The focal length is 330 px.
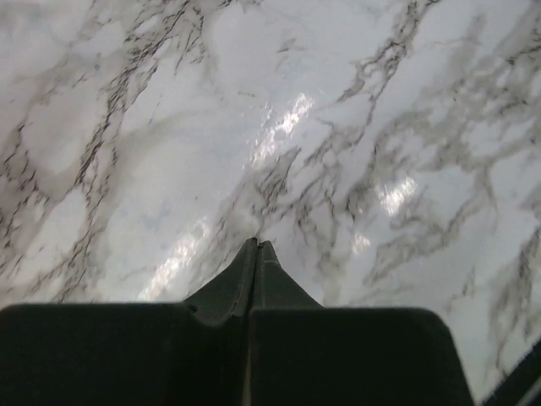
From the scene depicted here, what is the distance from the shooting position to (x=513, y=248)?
0.723 feet

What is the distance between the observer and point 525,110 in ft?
0.718

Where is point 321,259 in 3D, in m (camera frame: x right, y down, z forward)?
(0.032, 0.034, 0.219)

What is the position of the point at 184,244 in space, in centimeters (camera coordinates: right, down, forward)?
(-5.8, 2.4, 21.7)

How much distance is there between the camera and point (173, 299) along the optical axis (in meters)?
0.218

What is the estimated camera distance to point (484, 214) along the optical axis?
0.721ft

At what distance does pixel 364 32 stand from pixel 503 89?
100 millimetres

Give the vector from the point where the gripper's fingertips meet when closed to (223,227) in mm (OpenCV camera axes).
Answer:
(-26, -5, 68)

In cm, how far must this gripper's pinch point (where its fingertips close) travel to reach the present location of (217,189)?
8.0

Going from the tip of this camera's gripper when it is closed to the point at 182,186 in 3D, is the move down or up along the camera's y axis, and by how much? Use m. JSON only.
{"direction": "up", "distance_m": 0.032}

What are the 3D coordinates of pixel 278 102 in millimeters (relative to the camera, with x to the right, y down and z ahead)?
(4, -68, 217)

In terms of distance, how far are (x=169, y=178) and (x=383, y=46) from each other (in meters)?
0.165

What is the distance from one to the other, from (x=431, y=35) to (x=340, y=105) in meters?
0.077

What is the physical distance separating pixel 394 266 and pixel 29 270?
0.794 feet

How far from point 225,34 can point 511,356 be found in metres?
0.289

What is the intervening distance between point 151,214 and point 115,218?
0.079 feet

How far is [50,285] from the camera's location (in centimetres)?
21.7

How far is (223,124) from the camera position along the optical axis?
0.216m

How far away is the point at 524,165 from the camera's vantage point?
219mm

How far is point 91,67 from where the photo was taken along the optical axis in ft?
0.704

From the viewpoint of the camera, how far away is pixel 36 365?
0.101 ft

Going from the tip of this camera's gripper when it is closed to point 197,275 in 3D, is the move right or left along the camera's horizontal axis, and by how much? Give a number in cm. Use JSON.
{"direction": "left", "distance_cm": 4.3}
